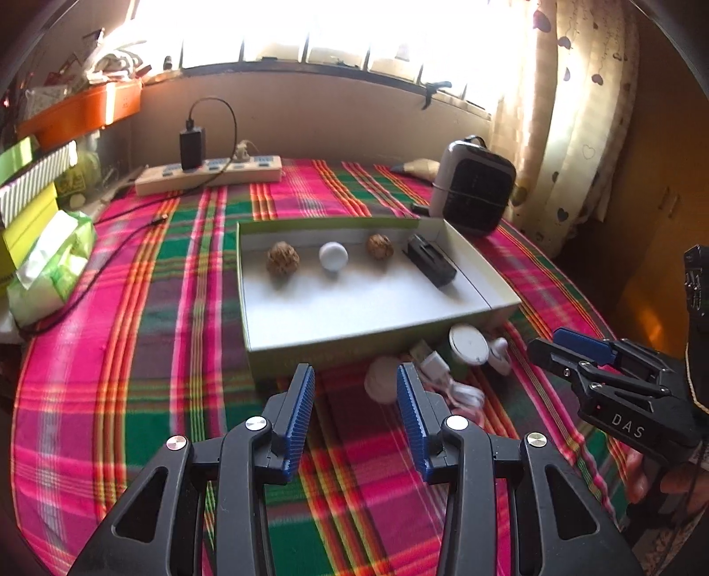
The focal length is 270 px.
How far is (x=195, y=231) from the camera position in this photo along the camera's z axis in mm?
389

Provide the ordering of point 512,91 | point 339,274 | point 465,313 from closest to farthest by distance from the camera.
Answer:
point 465,313, point 339,274, point 512,91

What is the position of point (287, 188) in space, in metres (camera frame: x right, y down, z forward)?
(-0.150, -0.253, 0.561)

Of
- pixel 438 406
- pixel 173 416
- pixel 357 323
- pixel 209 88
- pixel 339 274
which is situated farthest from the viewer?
pixel 209 88

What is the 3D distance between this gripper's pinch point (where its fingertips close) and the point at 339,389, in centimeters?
12.4

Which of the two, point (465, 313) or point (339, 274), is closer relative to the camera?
point (465, 313)

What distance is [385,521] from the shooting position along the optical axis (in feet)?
0.533

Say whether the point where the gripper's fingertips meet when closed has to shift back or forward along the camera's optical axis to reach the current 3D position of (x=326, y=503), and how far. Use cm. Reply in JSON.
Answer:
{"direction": "forward", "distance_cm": 3.8}

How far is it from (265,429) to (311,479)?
0.148 m

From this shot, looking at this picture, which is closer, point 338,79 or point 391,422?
point 391,422

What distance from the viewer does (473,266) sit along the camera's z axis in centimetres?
38.9

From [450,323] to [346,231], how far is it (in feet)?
0.697

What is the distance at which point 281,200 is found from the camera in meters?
0.515

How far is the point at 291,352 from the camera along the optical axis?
0.217 meters

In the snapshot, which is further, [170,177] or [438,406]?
[170,177]

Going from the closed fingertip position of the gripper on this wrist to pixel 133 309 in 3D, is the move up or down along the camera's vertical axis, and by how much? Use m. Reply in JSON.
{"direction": "up", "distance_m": 0.025}

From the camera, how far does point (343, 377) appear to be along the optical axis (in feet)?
0.832

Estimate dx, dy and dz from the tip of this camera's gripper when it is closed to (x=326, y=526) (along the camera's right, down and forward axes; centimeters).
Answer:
(-2.1, 13.4, 2.4)

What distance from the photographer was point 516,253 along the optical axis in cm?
54.7

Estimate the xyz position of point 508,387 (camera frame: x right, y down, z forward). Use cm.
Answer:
(18.3, 10.1, 27.6)

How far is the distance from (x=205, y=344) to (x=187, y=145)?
0.519m

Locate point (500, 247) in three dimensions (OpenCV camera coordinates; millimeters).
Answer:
(331, -124, 548)

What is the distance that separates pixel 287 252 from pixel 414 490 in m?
0.293

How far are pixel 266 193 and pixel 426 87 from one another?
2.156 ft

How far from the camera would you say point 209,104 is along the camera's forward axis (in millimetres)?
565

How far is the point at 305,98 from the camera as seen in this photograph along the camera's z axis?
0.641m

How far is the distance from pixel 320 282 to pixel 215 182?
42.0 centimetres
